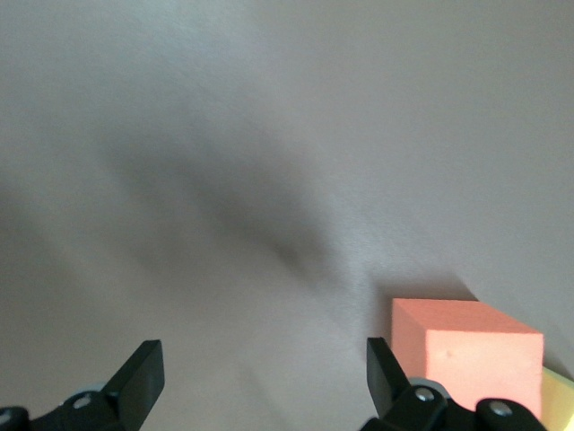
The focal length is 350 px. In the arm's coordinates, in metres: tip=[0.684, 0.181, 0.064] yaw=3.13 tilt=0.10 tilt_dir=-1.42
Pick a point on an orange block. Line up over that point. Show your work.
Orange block: at (463, 345)
Spot straight below the gripper: (273, 304)
Gap right in the image ≈ 0.098 m
Gap up in the image ≈ -0.006 m
Image right, in the arm's axes = (cos(yaw), sin(yaw)) = (cos(3.13), sin(3.13)) = (-1.000, 0.012)
Image up, in the arm's axes = (-sin(yaw), cos(yaw)) = (-0.012, -1.000)
Move = gap right · image right + gap up · image up = 0.098 · (-1.000, 0.012) + (-0.006) · (-0.012, -1.000) = (-0.098, 0.007) m
Target = tip + move = (0.684, 0.181) + (-0.098, 0.007) = (0.586, 0.188) m
Length of the move = √((-0.098)² + 0.007²) = 0.098 m
Lined up before moving (within 0.02 m)? 0.098 ≥ 0.02, so no
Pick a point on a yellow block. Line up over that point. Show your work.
Yellow block: at (557, 388)
Spot straight below the gripper: (273, 304)
Gap right in the image ≈ 0.158 m
Gap up in the image ≈ -0.036 m
Image right, in the arm's axes = (cos(yaw), sin(yaw)) = (cos(3.13), sin(3.13)) = (-1.000, 0.012)
Image up, in the arm's axes = (-sin(yaw), cos(yaw)) = (-0.012, -1.000)
Move = gap right · image right + gap up · image up = 0.158 · (-1.000, 0.012) + (-0.036) · (-0.012, -1.000) = (-0.158, 0.038) m
Target = tip + move = (0.684, 0.181) + (-0.158, 0.038) = (0.526, 0.219) m
Length of the move = √((-0.158)² + 0.038²) = 0.163 m
Lined up before moving (within 0.02 m)? 0.163 ≥ 0.02, so no
